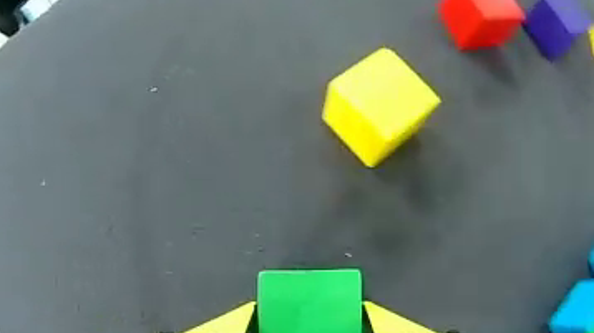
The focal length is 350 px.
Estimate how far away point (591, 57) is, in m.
0.186
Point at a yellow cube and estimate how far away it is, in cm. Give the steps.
Location: (380, 101)
Opposite edges: (346, 72), (407, 136)
Apparent span = sqrt((407 - 346)^2 + (136 - 72)^2) = 88 px
Real span ≈ 3.3 cm
Depth = focal length * real span / apparent span = 350 * 3.3 / 88 = 13.1 cm
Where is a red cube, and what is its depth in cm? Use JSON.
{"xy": [480, 10], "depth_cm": 14.4}
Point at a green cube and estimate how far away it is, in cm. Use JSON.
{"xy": [309, 308], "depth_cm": 9.5}
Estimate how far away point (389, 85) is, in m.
0.124
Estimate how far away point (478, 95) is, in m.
0.164
